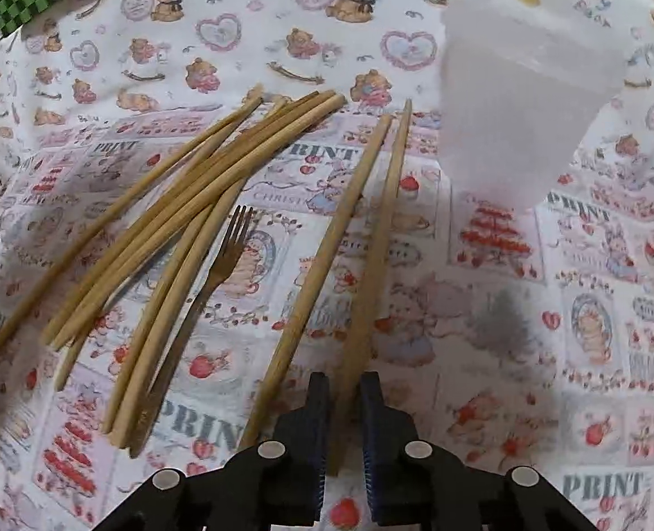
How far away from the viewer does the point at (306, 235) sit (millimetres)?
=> Approximately 170 mm.
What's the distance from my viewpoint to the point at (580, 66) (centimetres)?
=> Approximately 9.2 cm.
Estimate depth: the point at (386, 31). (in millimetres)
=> Approximately 183 mm.
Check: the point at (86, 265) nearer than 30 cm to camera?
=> Yep.
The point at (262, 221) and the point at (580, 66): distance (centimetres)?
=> Approximately 16.7 cm.
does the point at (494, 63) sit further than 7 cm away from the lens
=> Yep.
